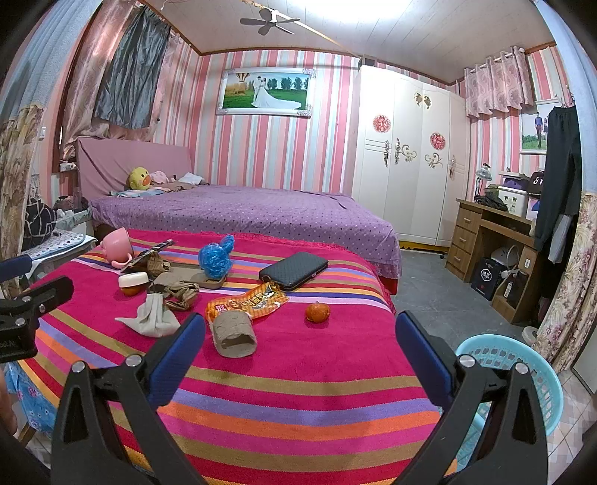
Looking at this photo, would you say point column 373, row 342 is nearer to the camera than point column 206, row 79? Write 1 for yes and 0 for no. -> 1
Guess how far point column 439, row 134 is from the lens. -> 218cm, roughly.
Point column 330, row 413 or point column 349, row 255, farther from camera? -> Point column 349, row 255 is deeper.
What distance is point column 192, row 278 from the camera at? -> It's 41cm away.
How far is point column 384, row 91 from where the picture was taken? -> Its depth is about 209cm.
